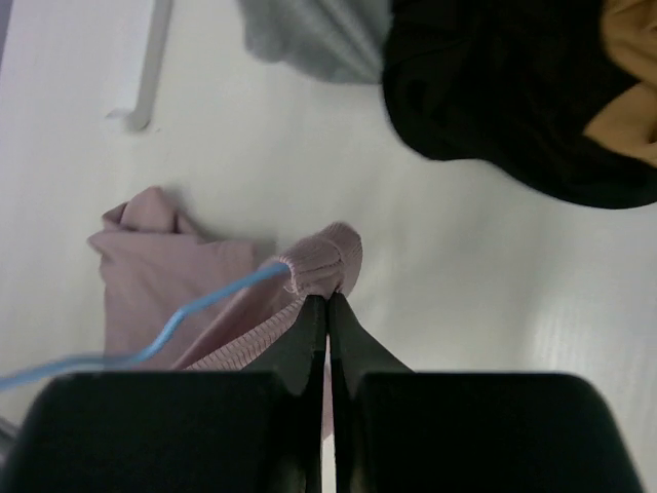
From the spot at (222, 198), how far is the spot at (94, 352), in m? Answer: 0.210 m.
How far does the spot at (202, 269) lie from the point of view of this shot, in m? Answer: 0.341 m.
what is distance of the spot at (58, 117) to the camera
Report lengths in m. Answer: 0.460 m.
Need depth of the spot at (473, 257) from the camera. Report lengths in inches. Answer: 10.1 in.
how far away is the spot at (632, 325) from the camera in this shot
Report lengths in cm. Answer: 21.9 cm.
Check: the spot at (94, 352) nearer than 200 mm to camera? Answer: No.
